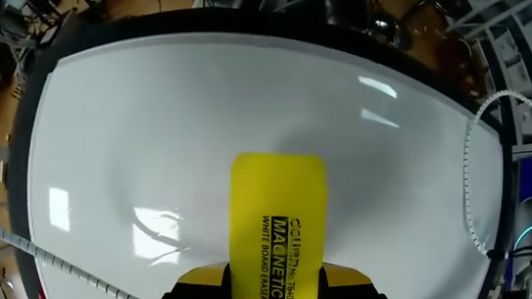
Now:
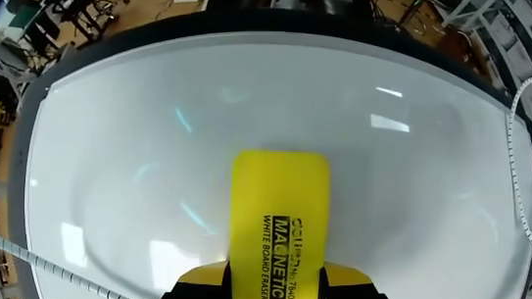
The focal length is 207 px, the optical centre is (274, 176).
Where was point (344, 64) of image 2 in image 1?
[285, 62]
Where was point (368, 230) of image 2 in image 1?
hidden
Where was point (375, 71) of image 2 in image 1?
[313, 68]
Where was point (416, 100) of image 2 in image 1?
[350, 94]
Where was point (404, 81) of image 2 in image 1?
[341, 78]
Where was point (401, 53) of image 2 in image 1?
[347, 53]
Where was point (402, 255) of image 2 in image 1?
hidden
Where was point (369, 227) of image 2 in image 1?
hidden
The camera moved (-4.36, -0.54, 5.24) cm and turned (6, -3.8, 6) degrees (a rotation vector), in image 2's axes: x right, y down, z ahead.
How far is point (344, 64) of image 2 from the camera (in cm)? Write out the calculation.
Match in image 1: (285, 62)
Lens distortion: too large to triangulate
Estimated depth ≈ 14.3 cm
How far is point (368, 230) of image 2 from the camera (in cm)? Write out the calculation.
Match in image 1: hidden, so can't triangulate
Estimated depth ≈ 12.7 cm
